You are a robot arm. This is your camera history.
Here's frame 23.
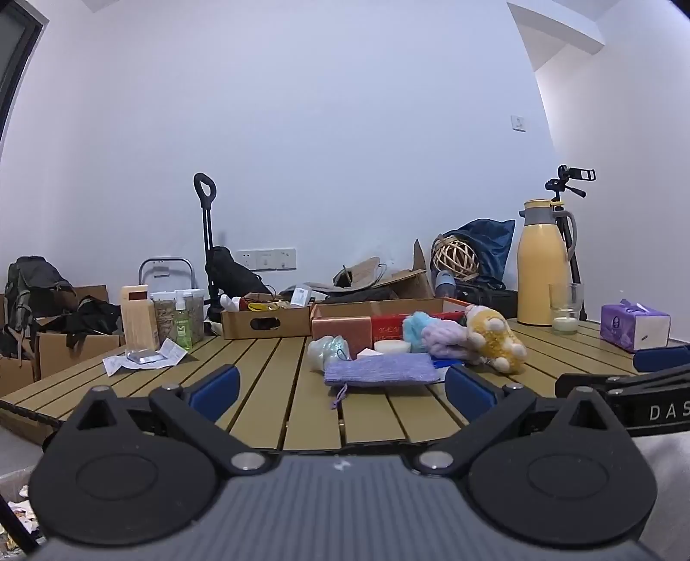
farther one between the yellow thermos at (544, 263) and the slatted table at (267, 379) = The yellow thermos.
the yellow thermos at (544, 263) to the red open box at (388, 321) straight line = 17.1 in.
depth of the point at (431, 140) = 51.4 in.
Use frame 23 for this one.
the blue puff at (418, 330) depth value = 20.1 in.
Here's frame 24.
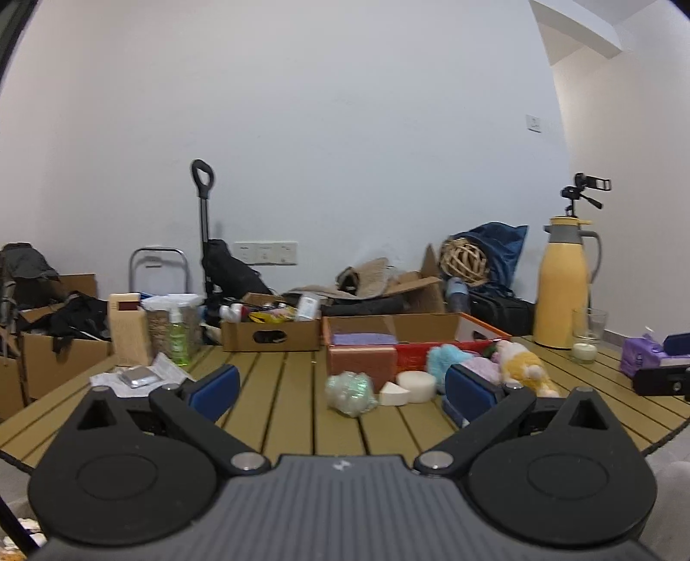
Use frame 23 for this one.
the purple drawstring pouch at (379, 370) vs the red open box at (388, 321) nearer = The purple drawstring pouch.
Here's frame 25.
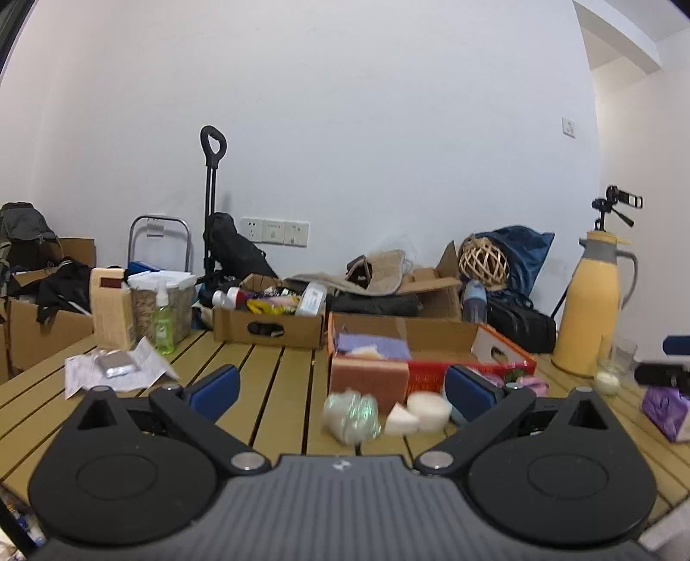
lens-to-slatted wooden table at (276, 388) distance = 17.5 in.
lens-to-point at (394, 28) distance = 40.0 in.
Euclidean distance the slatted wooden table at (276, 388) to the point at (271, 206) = 33.1 in.
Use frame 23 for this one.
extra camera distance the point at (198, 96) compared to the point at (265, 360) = 30.6 in.
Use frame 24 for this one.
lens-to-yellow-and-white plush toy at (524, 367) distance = 13.6 in.
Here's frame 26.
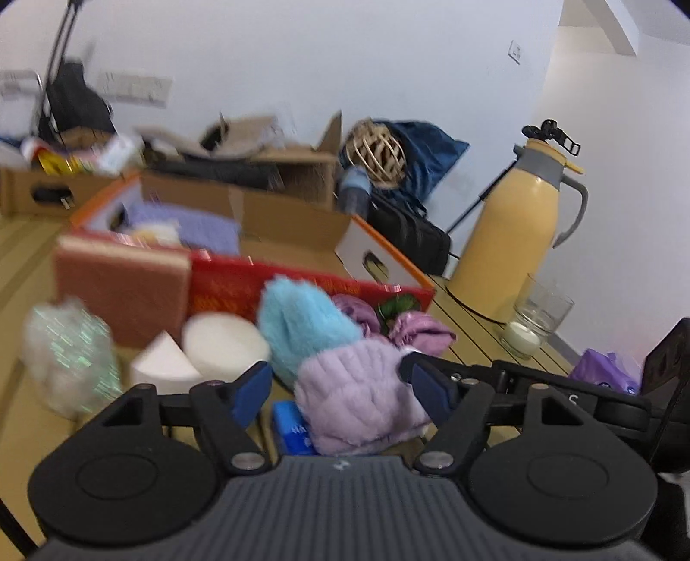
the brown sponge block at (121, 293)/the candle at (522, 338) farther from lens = The candle.
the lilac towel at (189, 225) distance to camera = 13.2 in.
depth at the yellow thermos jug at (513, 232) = 17.3 in.
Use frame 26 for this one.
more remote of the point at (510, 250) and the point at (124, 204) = The point at (510, 250).
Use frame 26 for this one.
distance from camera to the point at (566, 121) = 49.7 in.
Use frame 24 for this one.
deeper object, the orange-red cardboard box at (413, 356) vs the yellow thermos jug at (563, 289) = The yellow thermos jug.
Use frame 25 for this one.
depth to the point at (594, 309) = 20.0 in.
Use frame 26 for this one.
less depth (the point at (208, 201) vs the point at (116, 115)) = The point at (208, 201).
